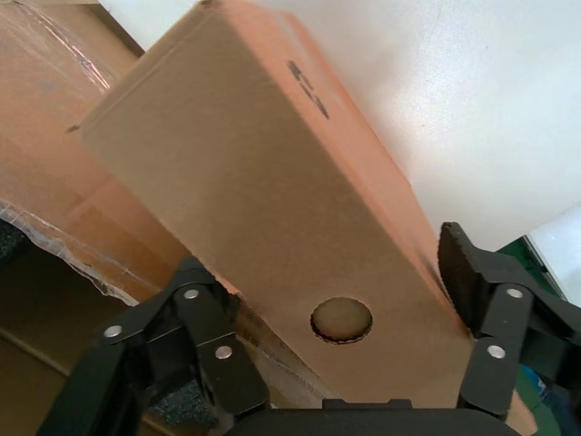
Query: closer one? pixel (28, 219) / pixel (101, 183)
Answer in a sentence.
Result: Between pixel (28, 219) and pixel (101, 183), the lens is nearest to pixel (28, 219).
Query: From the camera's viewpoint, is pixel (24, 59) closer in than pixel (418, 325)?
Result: No
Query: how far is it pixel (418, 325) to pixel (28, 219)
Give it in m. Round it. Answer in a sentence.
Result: Measured in 3D, the distance from pixel (418, 325) to pixel (28, 219) is 0.16m.
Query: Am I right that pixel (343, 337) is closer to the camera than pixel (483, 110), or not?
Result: Yes
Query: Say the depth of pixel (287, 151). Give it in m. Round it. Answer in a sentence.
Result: Pixel (287, 151) is at a depth of 0.10m.
